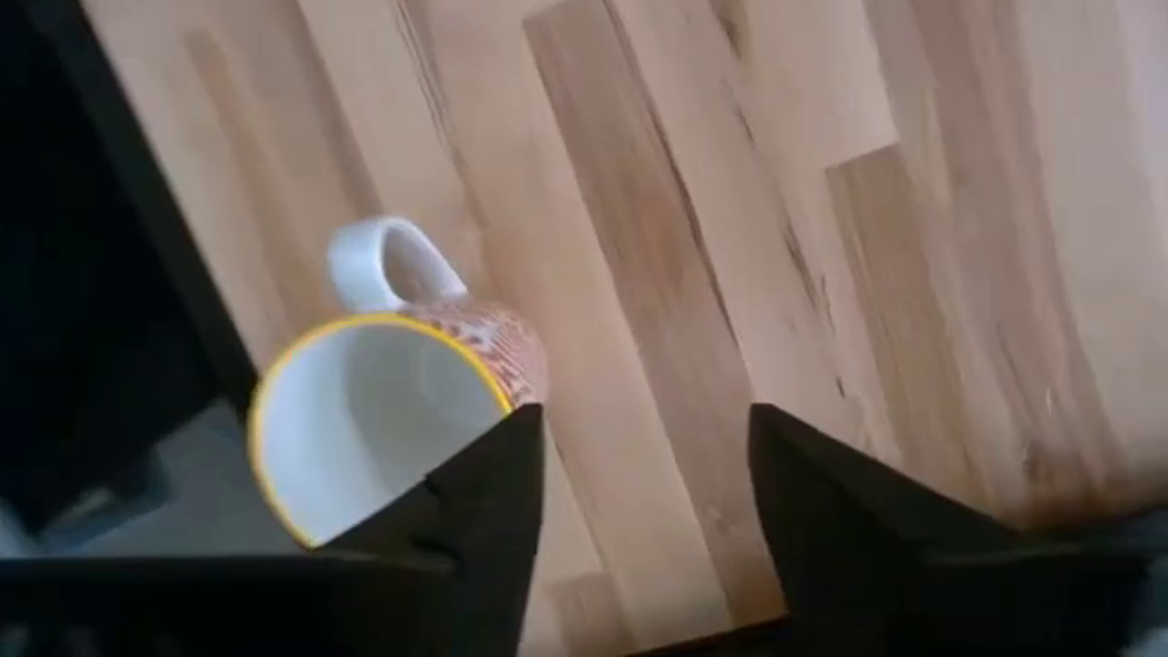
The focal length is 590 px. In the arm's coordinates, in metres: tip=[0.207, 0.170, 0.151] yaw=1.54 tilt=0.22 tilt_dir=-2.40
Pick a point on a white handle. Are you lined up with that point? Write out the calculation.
White handle: pixel (358, 249)
Going straight down, the gripper lands at: (674, 300)
Error right in the picture ≈ -0.095 m
Error up in the picture ≈ 0.028 m
Picture right, in the arm's axes = (cos(yaw), sin(yaw)) = (cos(1.54), sin(1.54)) = (0.031, 1.000)
Picture up, in the arm's axes = (-sin(yaw), cos(yaw)) = (-1.000, 0.031)
Move = error right · picture right + error up · picture up = -0.095 · (0.031, 1.000) + 0.028 · (-1.000, 0.031) = (-0.031, -0.094) m
Goal = tip + move = (0.207, 0.170) + (-0.031, -0.094) = (0.176, 0.076) m
Length of the move = √((-0.031)² + (-0.094)²) = 0.099 m
Lined up (within 0.02 m)? 0.099 ≥ 0.02, so no
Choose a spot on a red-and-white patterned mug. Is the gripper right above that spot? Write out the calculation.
Red-and-white patterned mug: pixel (404, 376)
Going straight down, the gripper lands at: (674, 300)
Error right in the picture ≈ -0.083 m
Error up in the picture ≈ -0.013 m
Picture right, in the arm's axes = (cos(yaw), sin(yaw)) = (cos(1.54), sin(1.54)) = (0.031, 1.000)
Picture up, in the arm's axes = (-sin(yaw), cos(yaw)) = (-1.000, 0.031)
Move = error right · picture right + error up · picture up = -0.083 · (0.031, 1.000) + (-0.013) · (-1.000, 0.031) = (0.010, -0.083) m
Goal = tip + move = (0.207, 0.170) + (0.010, -0.083) = (0.217, 0.087) m
Length of the move = √(0.010² + (-0.083)²) = 0.084 m
Lined up (within 0.02 m)? 0.084 ≥ 0.02, so no
